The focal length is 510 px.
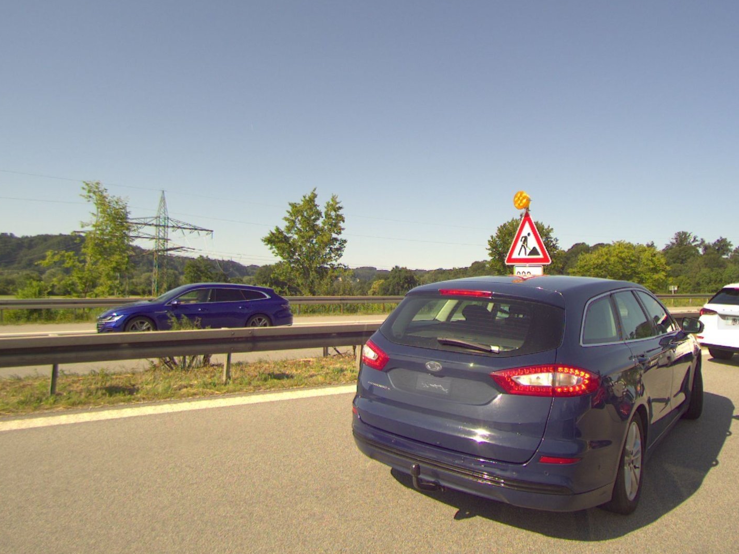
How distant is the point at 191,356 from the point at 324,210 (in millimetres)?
21098

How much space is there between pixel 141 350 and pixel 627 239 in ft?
155

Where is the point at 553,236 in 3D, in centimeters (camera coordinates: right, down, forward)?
(1485, -313, 4116)

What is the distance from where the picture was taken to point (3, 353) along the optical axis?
210 inches

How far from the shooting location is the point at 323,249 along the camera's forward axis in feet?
86.2

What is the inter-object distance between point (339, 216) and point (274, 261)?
438 cm

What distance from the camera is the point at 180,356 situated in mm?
7500

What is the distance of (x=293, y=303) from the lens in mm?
13874

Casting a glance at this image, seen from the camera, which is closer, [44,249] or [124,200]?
[44,249]

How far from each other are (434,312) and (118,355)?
3.80 m

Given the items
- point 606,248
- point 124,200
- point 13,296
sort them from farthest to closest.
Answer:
point 606,248 → point 124,200 → point 13,296

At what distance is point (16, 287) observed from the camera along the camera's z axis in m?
18.8

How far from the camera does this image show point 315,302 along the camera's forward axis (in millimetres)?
14094

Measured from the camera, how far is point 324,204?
28490 mm

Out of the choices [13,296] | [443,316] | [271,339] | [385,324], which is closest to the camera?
[385,324]

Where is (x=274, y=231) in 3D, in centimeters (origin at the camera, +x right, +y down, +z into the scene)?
(-510, -236, 2759)

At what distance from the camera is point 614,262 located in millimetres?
45019

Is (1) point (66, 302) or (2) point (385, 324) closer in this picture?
(2) point (385, 324)

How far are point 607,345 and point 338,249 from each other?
25.1m

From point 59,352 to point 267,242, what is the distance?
73.5 ft

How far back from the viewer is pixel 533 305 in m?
3.05

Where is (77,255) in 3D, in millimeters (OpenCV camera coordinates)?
(-13335, -961, 23448)

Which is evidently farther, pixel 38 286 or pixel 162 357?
pixel 38 286
